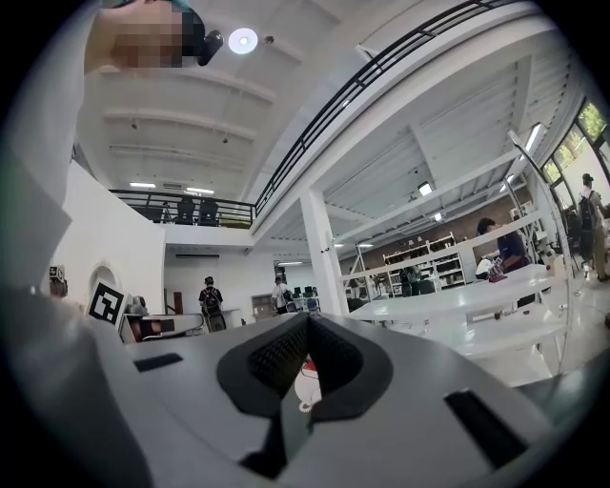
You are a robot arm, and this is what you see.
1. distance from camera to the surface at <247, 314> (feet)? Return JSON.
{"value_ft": 13.2}
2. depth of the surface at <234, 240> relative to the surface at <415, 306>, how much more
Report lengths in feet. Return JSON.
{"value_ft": 7.6}
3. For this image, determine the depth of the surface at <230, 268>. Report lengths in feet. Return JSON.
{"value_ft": 13.7}
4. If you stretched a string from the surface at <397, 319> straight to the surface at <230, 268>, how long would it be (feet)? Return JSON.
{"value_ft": 14.9}
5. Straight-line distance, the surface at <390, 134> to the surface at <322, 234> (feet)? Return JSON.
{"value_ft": 4.2}
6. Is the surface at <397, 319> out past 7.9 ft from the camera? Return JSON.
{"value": false}
